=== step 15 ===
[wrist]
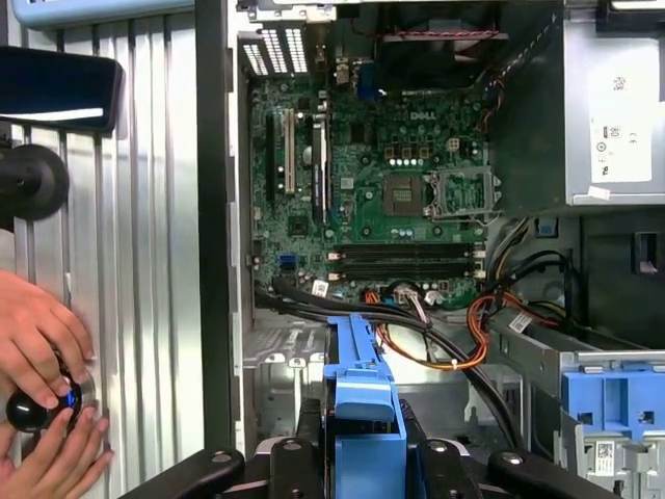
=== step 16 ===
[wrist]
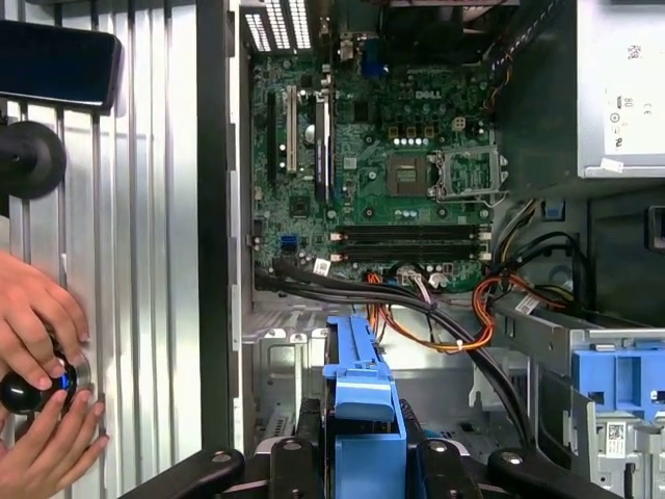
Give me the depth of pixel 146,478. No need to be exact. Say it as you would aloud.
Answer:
Four hundred forty-nine millimetres
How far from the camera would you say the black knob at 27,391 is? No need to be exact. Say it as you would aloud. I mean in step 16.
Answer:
Three hundred ninety-seven millimetres
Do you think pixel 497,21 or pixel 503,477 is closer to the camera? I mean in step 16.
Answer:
Pixel 503,477
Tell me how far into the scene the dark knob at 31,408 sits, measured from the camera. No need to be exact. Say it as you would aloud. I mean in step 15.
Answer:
Four hundred six millimetres
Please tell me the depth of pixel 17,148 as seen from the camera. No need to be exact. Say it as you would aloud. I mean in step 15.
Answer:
Four hundred forty-four millimetres
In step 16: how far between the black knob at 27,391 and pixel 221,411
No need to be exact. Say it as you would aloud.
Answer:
Two hundred sixty millimetres
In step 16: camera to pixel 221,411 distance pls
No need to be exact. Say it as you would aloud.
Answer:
Two hundred seventy millimetres
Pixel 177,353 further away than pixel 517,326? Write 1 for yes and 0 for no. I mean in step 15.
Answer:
1
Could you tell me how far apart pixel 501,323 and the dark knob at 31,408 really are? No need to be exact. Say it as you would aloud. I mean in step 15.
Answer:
Four hundred seventy-nine millimetres
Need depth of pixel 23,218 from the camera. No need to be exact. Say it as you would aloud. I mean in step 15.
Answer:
Four hundred fifty millimetres
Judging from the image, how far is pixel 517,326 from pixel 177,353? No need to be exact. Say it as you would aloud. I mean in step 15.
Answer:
Three hundred fifty-eight millimetres
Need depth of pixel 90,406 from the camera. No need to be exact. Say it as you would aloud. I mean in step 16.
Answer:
Four hundred forty-two millimetres
